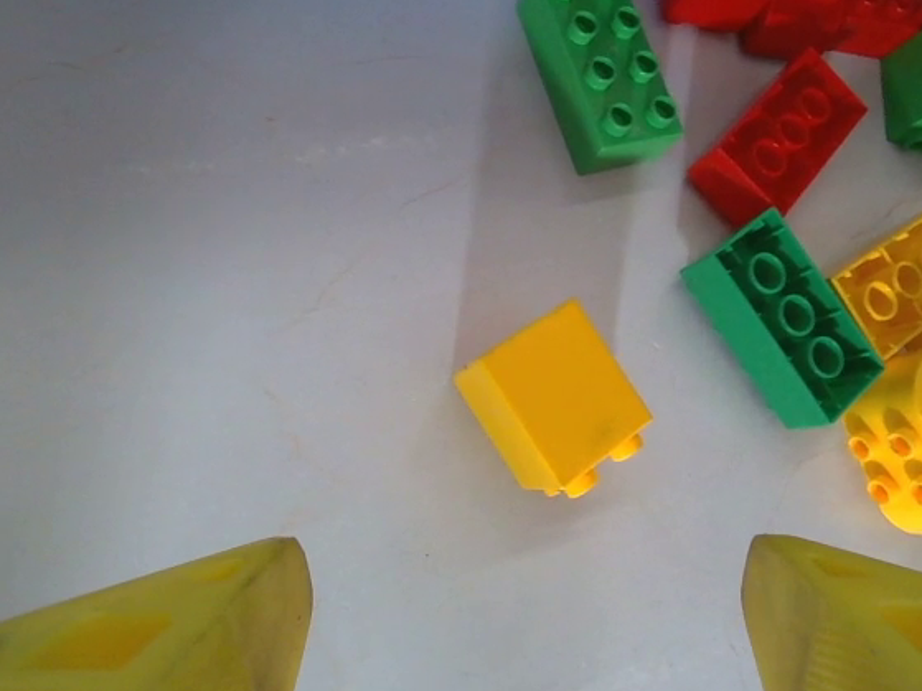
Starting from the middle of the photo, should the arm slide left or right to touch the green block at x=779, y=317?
right
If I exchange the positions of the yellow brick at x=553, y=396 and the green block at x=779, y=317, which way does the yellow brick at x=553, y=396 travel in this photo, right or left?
right
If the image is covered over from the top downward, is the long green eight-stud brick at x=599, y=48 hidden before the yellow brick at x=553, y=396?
yes
